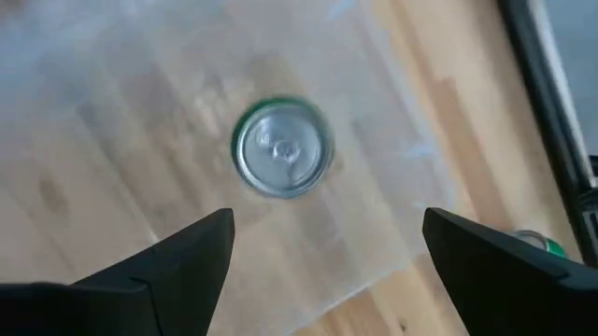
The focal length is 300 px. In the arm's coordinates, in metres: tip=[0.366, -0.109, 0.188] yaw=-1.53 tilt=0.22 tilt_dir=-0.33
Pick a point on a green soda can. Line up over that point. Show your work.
Green soda can: pixel (281, 148)
Where the gripper would land: (312, 181)
Offset right in the image: about -0.018 m
Offset up in the image: about 0.020 m
Image right, in the arm's axes = (cos(yaw), sin(yaw)) = (cos(-1.53), sin(-1.53)) = (0.041, -0.999)
Image up, in the arm's axes = (-sin(yaw), cos(yaw)) = (0.999, 0.041)
Move = offset right * image right + offset up * image up = -0.018 * (0.041, -0.999) + 0.020 * (0.999, 0.041) = (0.019, 0.019) m
Target = tip + move = (0.366, -0.109) + (0.019, 0.019) = (0.385, -0.090) m
Length of the move = sqrt(0.019^2 + 0.019^2) = 0.027 m
Lined up already (within 0.02 m)? 0.027 >= 0.02, so no
